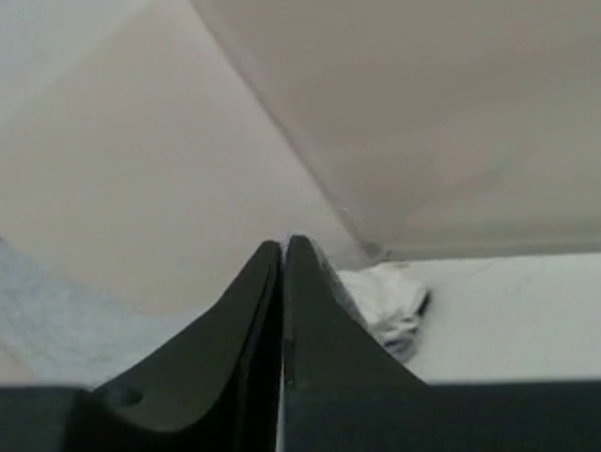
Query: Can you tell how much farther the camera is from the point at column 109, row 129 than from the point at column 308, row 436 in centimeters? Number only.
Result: 93.2
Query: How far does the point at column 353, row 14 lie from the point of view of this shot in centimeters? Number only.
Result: 89.9
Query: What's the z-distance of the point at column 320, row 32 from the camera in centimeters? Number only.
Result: 95.6
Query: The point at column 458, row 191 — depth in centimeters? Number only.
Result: 104.0
